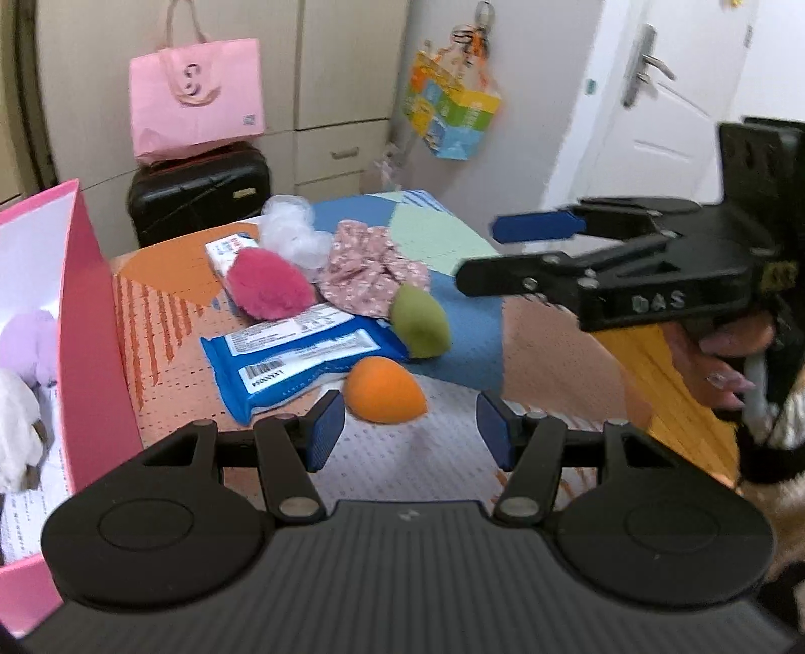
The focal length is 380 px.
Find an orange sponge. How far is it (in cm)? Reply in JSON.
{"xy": [381, 391], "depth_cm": 22.0}
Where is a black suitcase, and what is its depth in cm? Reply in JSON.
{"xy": [219, 187], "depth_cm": 73.3}
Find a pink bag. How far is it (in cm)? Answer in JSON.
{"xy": [194, 98], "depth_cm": 64.3}
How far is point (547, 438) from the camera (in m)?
0.087
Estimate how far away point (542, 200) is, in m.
0.788
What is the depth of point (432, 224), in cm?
41.9
